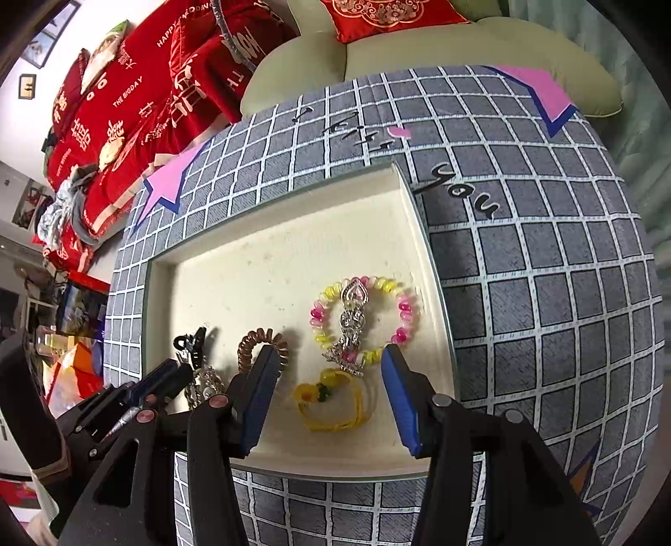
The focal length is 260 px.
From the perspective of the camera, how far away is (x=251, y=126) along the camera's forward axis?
0.307 m

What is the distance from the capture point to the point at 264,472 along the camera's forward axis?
0.487 feet

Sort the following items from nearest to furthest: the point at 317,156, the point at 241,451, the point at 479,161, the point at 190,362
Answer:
the point at 241,451, the point at 479,161, the point at 190,362, the point at 317,156

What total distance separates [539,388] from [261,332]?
21.1 centimetres

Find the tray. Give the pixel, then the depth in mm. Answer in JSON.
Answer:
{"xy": [235, 273], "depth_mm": 237}

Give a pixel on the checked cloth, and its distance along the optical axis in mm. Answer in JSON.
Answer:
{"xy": [545, 273], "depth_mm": 143}

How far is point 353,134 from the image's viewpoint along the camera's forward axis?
233mm

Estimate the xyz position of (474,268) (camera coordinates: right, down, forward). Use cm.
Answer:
(10.5, -1.4, 16.5)

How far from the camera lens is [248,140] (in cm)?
29.8

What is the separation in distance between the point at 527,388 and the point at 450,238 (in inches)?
4.94

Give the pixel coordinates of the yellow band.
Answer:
[331, 400]

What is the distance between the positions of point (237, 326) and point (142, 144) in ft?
3.421

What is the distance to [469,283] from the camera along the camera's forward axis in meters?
0.164

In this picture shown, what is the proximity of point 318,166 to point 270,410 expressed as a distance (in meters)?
0.228

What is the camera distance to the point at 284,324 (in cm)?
20.4

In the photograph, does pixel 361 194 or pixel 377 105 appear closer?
pixel 361 194

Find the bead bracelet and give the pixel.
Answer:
[404, 307]

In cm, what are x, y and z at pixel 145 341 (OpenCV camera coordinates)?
(-20.5, 6.1, 23.3)

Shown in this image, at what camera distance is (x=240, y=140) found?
0.306 m

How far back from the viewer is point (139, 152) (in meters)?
0.743

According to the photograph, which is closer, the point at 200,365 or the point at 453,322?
the point at 453,322
